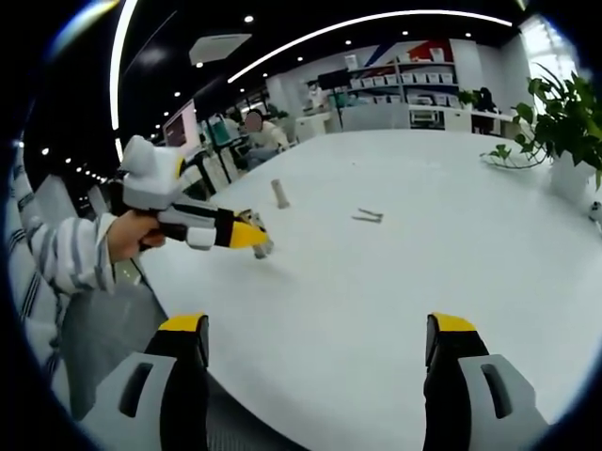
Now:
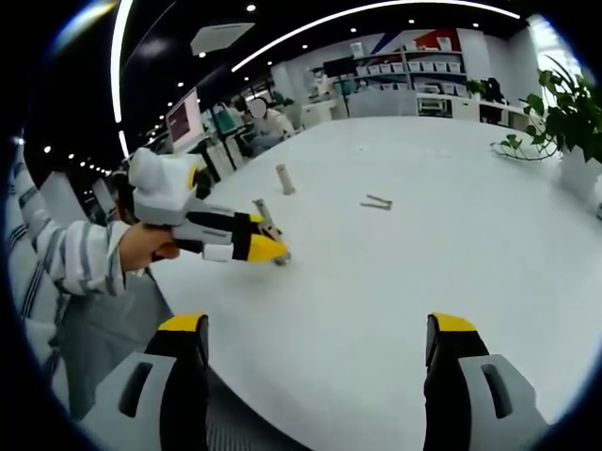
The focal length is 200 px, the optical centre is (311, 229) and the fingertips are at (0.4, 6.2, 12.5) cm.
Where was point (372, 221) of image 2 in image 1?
[365, 232]
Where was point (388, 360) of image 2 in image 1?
[384, 363]
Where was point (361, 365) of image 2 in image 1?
[357, 368]
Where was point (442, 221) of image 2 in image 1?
[432, 231]
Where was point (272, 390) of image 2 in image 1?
[270, 392]
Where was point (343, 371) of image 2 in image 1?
[339, 374]
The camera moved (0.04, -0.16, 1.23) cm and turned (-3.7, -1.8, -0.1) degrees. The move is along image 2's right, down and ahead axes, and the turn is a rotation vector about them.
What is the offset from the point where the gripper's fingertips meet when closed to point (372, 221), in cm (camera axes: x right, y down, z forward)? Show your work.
In image 1: (365, 232)
Lens distortion: small
With the camera's turn undone = (365, 232) rotated by (3.7, 1.8, 0.1) degrees = (372, 219)
Parallax in y = 219 - 221 = -2 px, too small to triangulate
Depth by eye: about 28.3 cm
Right of the camera: about 9.0 cm
Down from the camera: about -1.2 cm
From the fingertips = (right, down, depth) - fingertips = (9.0, -1.2, 28.3) - (0.4, 6.2, 12.5) = (8.6, -7.4, 15.8) cm
Would closing now pinch that exact spot? no
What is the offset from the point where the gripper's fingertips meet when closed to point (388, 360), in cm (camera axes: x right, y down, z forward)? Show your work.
In image 1: (384, 363)
Lens distortion: significant, but it mostly cancels in the depth
With the camera's turn undone = (384, 363) rotated by (3.7, 1.8, 0.1) degrees = (388, 347)
Parallax in y = 347 - 360 = -13 px
Pixels from centre = 347 - 229 = 118 px
Depth = (focal length * move down - pixels from centre * move ahead) / parallax = (200 * (-0.16) - 118 * 1.23) / (-13) = (-32 - 145.14) / (-13) = -177.14 / (-13) = 13.6 cm
Right of the camera: about 6.6 cm
Down from the camera: about 11.3 cm
From the fingertips = (right, down, depth) - fingertips = (6.6, 11.3, 13.6) - (0.4, 6.2, 12.5) = (6.2, 5.1, 1.1) cm
Would closing now pinch that exact spot? no
